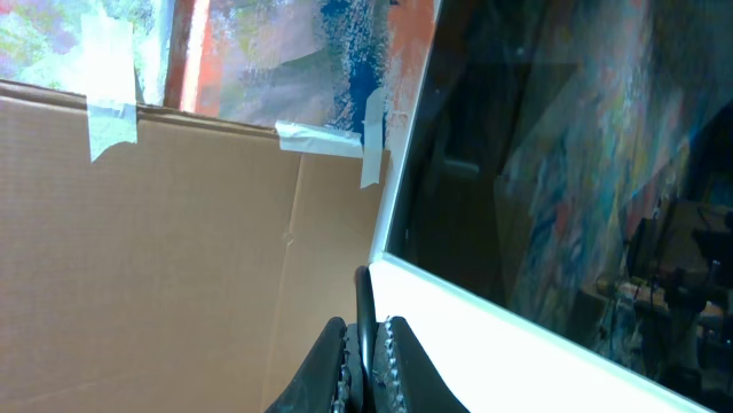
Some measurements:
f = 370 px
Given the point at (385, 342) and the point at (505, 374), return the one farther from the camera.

The point at (505, 374)

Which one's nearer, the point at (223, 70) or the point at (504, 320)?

The point at (223, 70)

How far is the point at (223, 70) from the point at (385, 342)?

513 millimeters

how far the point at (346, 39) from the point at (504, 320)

542 millimeters

